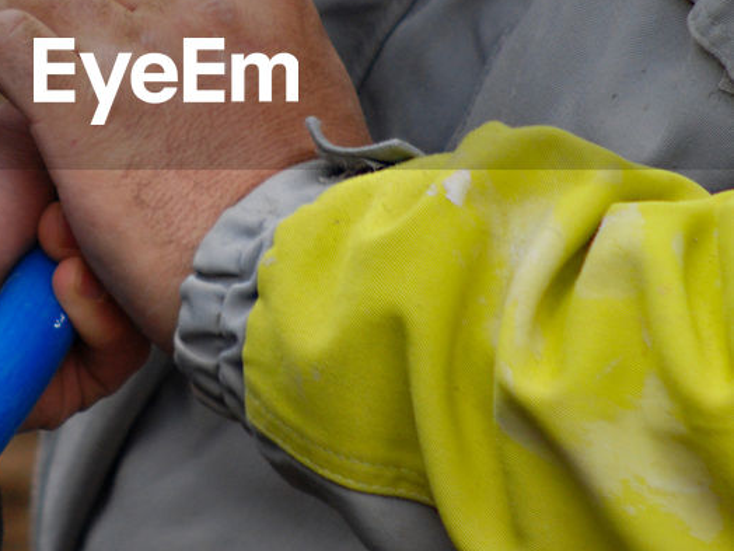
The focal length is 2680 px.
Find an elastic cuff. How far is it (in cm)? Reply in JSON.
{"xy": [241, 262], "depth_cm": 80.4}
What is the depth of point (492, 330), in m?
0.762
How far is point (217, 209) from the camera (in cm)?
82.8
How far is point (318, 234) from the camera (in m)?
0.788
